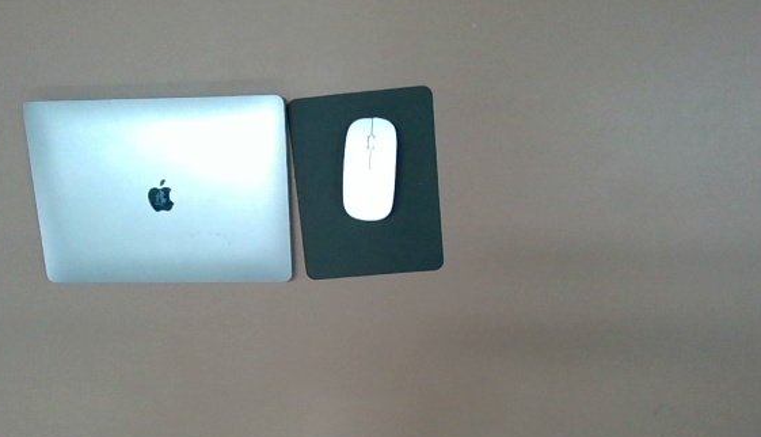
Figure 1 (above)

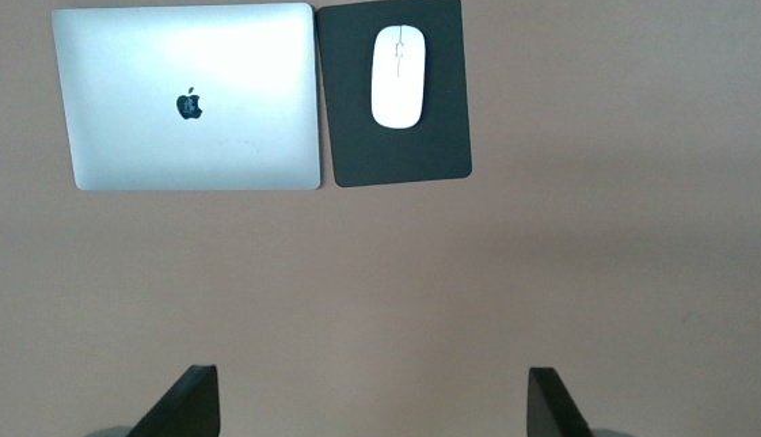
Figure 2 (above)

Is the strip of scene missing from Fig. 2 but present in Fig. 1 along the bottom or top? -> top
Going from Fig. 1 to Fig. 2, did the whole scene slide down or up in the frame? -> up
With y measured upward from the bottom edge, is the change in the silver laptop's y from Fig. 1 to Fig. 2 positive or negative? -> positive
